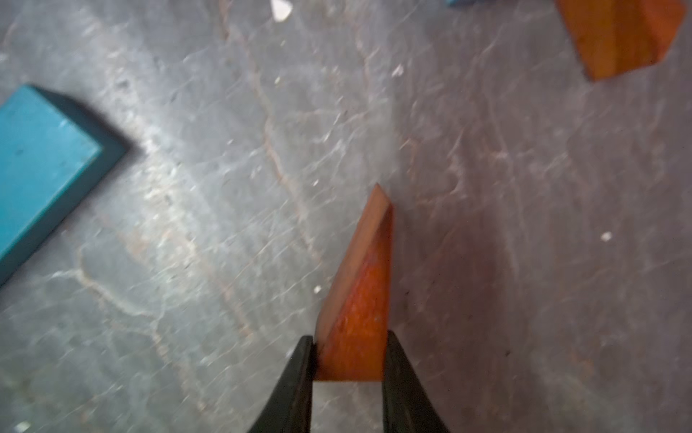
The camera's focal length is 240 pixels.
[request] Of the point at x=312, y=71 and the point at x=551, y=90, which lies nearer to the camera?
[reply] The point at x=312, y=71.
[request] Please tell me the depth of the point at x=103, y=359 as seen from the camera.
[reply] Around 11.6 cm.
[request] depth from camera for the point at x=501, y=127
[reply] Around 13.8 cm.
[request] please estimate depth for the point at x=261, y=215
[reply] Around 12.0 cm.
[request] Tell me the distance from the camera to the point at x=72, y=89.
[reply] Around 9.7 cm.
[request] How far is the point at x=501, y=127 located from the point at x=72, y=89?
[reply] Around 20.4 cm.
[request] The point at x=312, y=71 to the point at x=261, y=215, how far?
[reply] Around 6.8 cm.
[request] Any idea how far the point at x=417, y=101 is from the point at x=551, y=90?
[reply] Around 8.5 cm.
